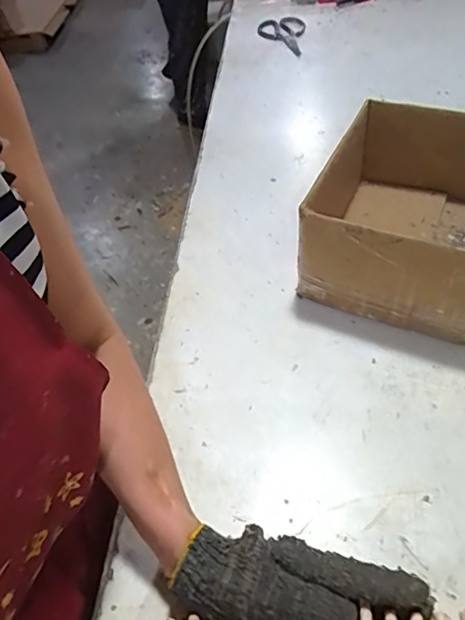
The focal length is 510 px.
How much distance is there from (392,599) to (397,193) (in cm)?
50.4

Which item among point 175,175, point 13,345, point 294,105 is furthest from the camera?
point 175,175

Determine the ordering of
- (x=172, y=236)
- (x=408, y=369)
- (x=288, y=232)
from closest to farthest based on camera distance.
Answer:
1. (x=408, y=369)
2. (x=288, y=232)
3. (x=172, y=236)

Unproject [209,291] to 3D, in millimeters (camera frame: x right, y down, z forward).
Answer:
(-28, -23, 623)

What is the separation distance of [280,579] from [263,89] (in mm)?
852

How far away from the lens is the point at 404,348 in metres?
0.547

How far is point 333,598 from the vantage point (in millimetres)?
346

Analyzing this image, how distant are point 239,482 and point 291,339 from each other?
172 mm

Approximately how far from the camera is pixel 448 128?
64.0cm

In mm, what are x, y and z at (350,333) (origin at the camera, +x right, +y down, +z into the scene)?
(132, 26, 566)

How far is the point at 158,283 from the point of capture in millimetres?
1867

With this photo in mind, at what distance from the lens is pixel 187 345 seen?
0.572 m

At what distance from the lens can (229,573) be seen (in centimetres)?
34.6

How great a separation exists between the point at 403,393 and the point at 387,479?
0.305ft

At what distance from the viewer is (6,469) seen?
23.6 centimetres

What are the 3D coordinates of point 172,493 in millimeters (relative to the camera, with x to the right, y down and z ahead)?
(-47, 144, 396)

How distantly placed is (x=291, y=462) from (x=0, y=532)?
0.288m

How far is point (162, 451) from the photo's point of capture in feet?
1.347

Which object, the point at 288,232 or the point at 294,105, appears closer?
the point at 288,232

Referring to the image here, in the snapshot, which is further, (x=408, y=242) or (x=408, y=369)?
(x=408, y=369)

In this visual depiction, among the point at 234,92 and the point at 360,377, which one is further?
the point at 234,92

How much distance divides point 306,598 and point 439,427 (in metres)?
0.227

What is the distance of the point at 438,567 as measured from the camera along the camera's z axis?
404 mm
